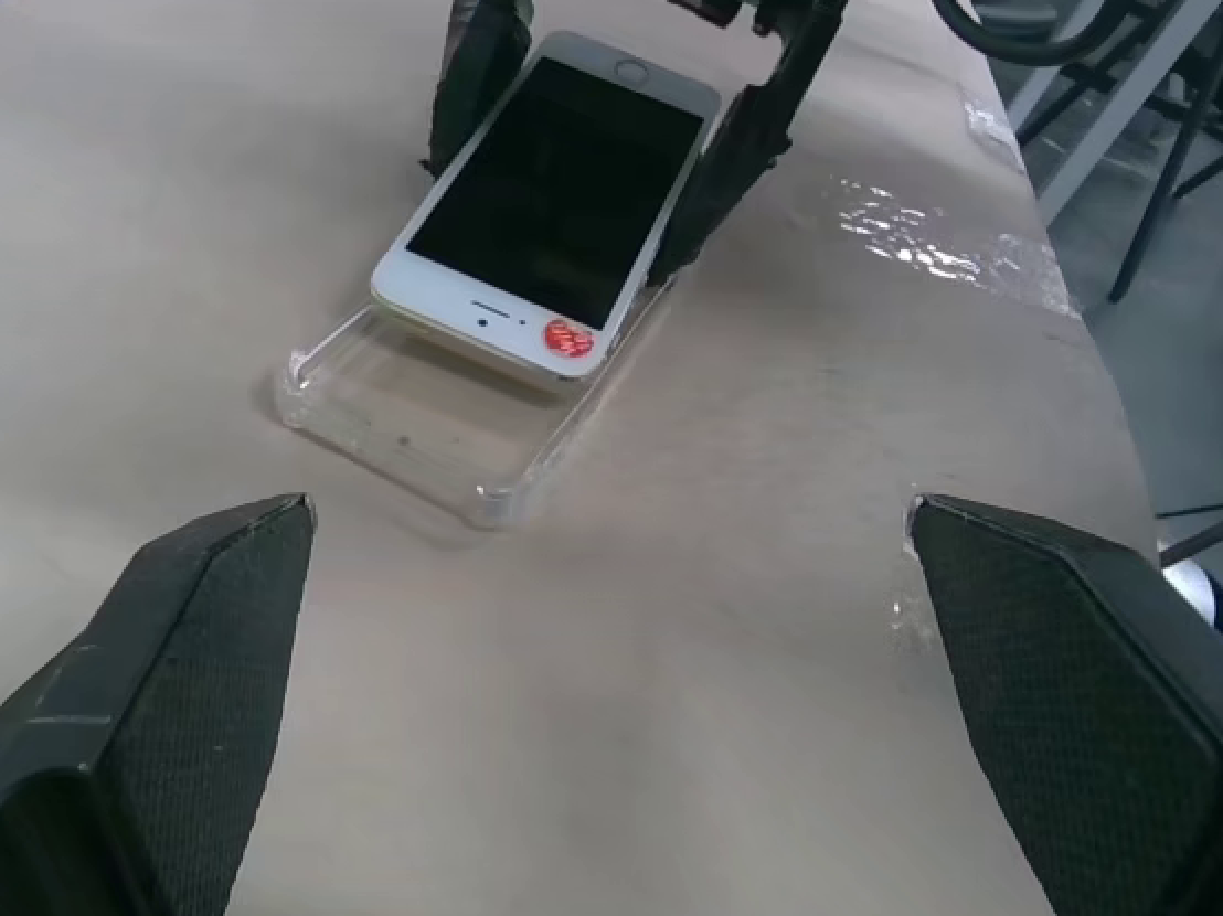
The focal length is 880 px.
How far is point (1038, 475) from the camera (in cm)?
20.8
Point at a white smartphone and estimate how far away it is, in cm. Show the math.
Location: (522, 259)
Endpoints: (457, 156), (654, 254)
Apparent size = sqrt((654 - 457)^2 + (254 - 156)^2) = 220 px
Real size: about 5.5 cm
Distance = focal length * real size / apparent size = 880 * 5.5 / 220 = 22.0 cm
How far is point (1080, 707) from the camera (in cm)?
7.0
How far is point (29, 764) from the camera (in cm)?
5.5
